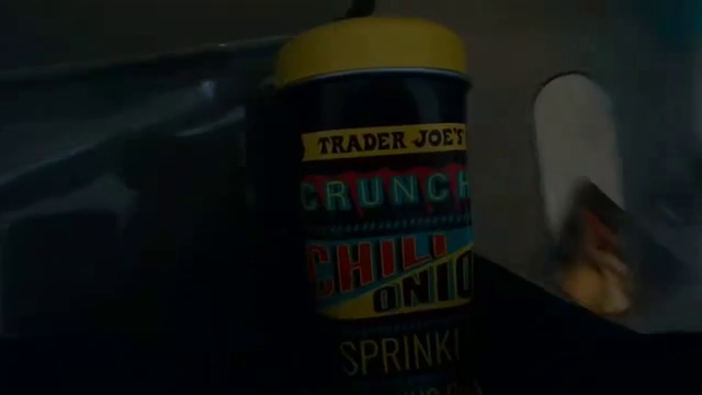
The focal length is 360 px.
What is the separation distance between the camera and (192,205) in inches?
4.04

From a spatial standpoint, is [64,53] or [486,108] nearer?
[64,53]

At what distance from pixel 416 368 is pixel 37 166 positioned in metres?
0.10

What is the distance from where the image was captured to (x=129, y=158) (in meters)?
0.10

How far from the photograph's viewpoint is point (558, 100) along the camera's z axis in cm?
16.5

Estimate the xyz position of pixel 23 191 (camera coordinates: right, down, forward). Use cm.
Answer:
(-8.1, -0.2, 8.7)

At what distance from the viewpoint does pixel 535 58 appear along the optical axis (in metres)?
0.16

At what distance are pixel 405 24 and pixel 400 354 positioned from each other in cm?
6.7

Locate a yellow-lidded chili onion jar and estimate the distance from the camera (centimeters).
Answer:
[377,198], 7.1 centimeters

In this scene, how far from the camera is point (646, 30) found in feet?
0.61

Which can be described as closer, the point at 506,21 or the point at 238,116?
the point at 238,116

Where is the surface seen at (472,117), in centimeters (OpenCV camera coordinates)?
(4.8, -3.4, 14.5)

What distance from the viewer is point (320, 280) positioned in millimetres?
77

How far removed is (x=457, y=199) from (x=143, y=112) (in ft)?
0.28

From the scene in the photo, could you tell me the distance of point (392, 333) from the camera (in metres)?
0.07

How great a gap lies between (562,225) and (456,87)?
0.13m

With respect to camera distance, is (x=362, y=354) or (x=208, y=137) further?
(x=208, y=137)

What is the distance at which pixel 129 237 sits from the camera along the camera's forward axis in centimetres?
9.7
